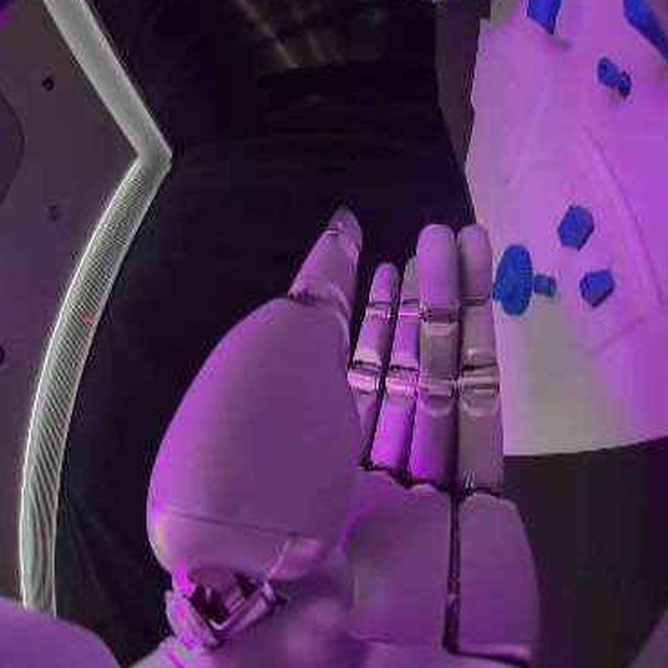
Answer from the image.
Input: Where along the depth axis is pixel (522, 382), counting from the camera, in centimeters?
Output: Its depth is about 19.9 cm.
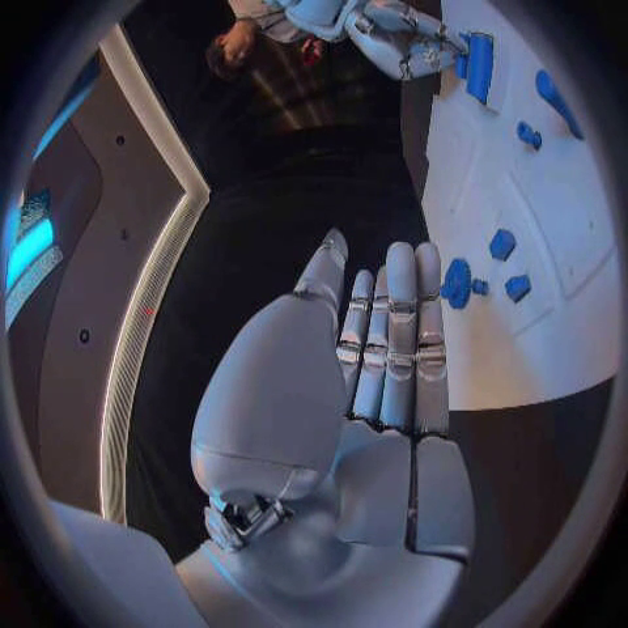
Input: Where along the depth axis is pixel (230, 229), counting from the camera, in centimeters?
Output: Its depth is about 89.0 cm.
